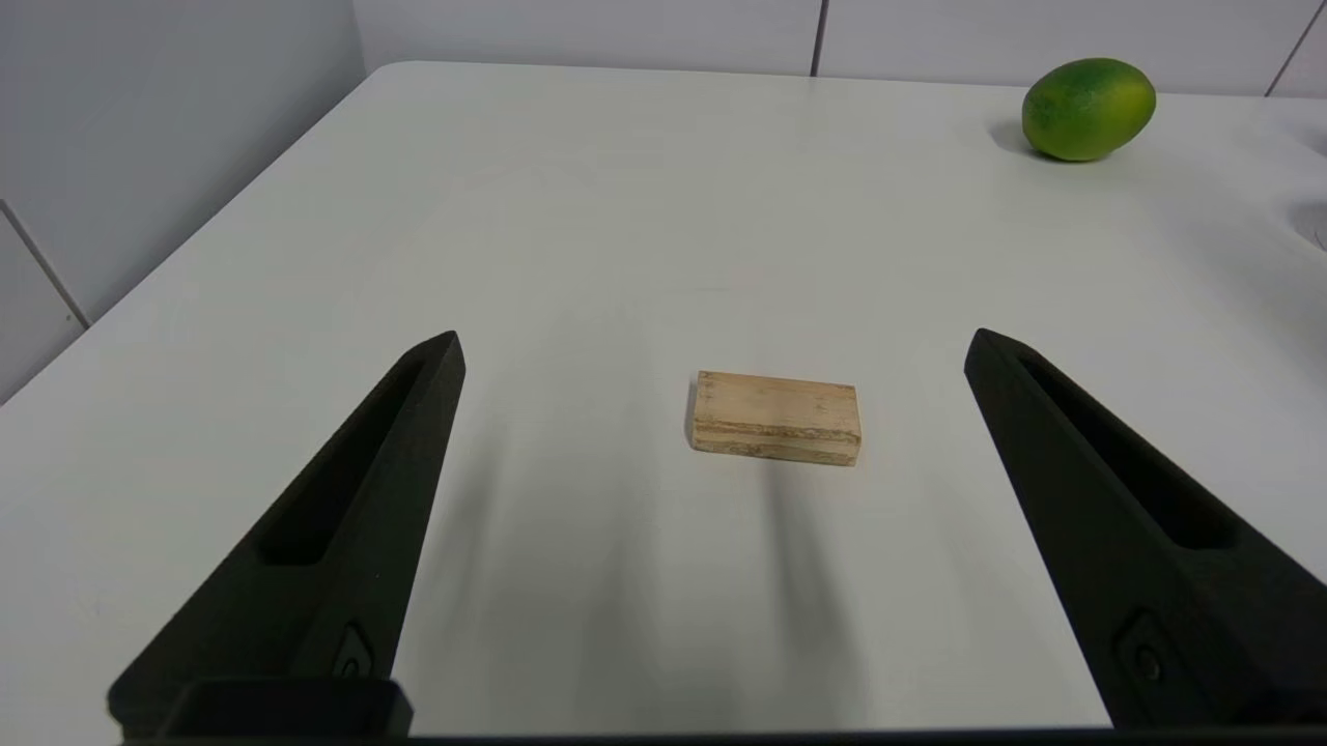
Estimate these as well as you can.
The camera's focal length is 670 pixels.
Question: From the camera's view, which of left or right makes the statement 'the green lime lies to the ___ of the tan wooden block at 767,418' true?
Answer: right

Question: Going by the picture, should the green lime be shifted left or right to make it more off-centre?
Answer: right

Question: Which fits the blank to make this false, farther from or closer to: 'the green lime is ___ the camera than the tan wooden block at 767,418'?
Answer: closer to

